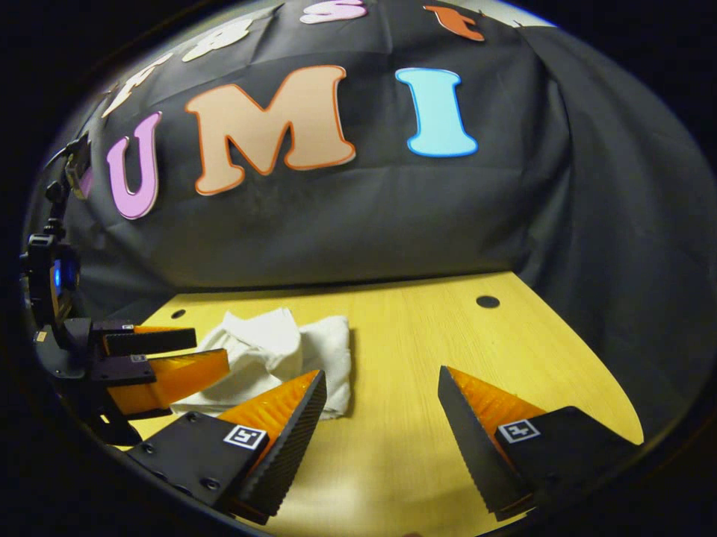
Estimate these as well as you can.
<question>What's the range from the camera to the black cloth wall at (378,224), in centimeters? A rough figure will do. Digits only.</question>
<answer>53</answer>
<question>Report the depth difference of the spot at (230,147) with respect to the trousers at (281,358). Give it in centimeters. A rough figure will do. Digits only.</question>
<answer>17</answer>
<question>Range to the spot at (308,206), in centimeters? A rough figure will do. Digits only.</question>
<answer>52</answer>
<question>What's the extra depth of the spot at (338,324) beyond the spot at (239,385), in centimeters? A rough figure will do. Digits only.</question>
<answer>15</answer>
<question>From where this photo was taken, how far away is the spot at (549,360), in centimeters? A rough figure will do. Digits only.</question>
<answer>27</answer>
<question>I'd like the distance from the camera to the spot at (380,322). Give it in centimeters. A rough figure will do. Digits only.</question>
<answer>47</answer>
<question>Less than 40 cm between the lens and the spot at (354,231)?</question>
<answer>No.</answer>
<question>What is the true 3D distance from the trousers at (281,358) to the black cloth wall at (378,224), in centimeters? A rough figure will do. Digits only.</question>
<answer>38</answer>
